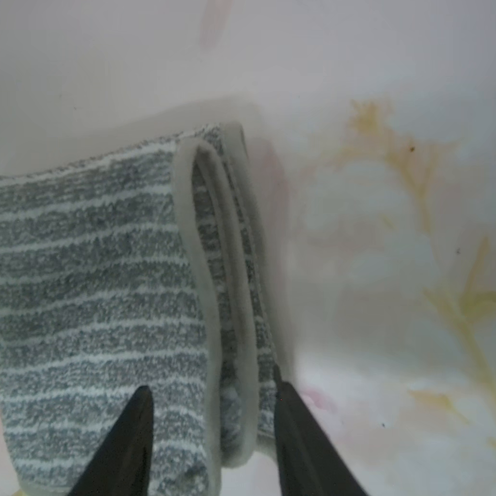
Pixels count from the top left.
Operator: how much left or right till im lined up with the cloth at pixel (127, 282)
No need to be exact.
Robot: 4 cm to the left
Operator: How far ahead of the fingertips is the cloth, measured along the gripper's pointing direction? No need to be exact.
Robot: approximately 5 cm
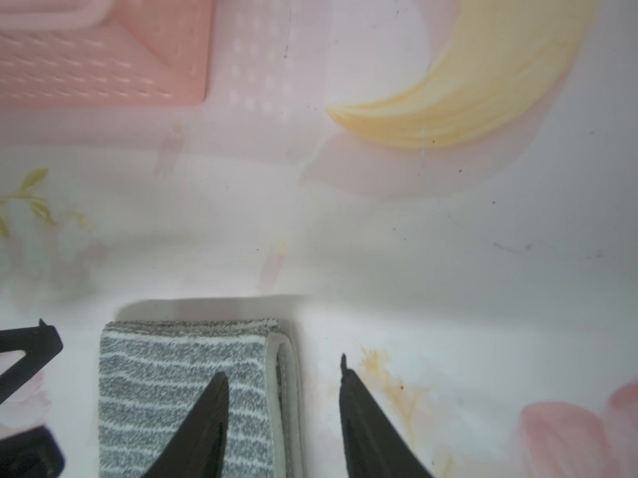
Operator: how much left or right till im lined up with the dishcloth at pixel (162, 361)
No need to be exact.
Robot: 8 cm to the left
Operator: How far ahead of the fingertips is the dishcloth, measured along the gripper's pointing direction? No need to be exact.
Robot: approximately 5 cm
